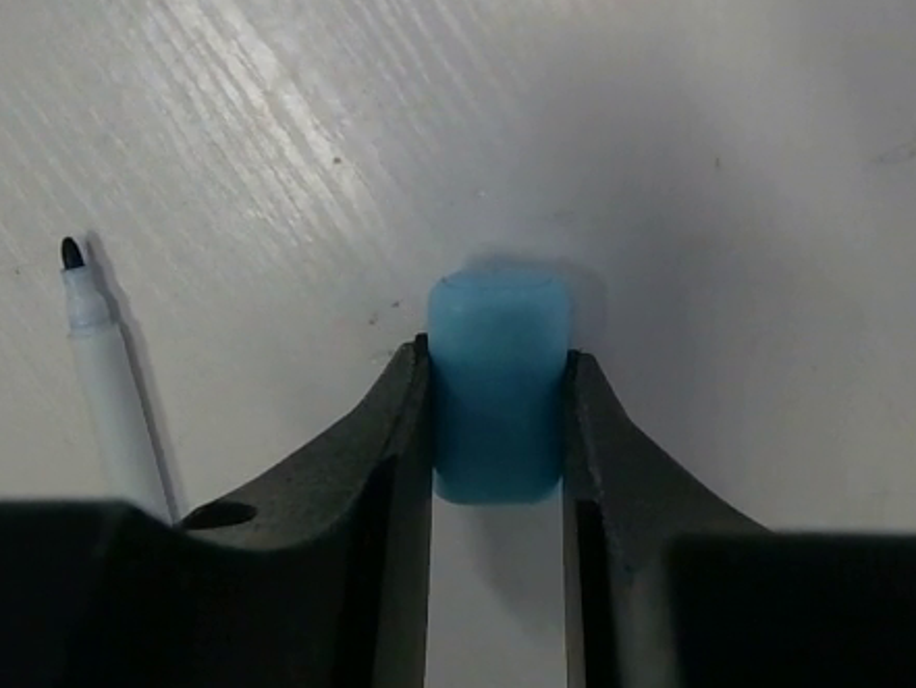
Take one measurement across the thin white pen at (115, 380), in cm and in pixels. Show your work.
Real span ≈ 1.0 cm
Edge pixels: (84, 389), (134, 375)
Span in the image = √((134 - 84)² + (389 - 375)²) = 52 px
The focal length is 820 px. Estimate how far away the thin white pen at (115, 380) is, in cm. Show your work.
Distance = focal length · real span / span in the image = 820 · 1.0 / 52 = 15.8 cm
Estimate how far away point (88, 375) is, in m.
0.16
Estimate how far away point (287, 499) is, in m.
0.08
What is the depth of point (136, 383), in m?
0.16
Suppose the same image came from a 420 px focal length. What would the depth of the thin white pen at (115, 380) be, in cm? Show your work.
Distance = focal length · real span / span in the image = 420 · 1.0 / 52 = 8.1 cm
